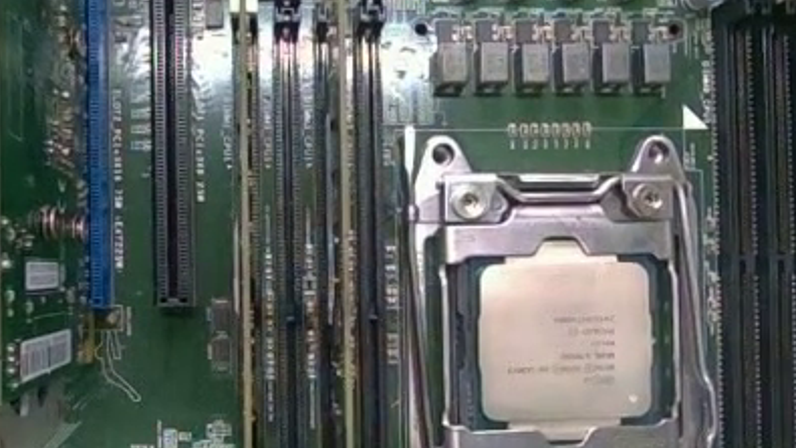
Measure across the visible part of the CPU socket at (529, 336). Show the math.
Real size ≈ 7.6 cm
Edges: (406, 339), (703, 334)
Size in pixels = √((703 − 406)² + (339 − 334)²) = 297 px
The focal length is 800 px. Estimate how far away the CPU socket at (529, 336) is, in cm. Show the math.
Distance from the camera = focal length × real size ÷ size in pixels = 800 × 7.6 ÷ 297 = 20.5 cm
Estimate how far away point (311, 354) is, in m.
0.20
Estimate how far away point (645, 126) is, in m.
0.21
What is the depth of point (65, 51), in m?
0.17
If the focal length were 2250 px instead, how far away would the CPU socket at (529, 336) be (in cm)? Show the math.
Distance from the camera = focal length × real size ÷ size in pixels = 2250 × 7.6 ÷ 297 = 57.6 cm
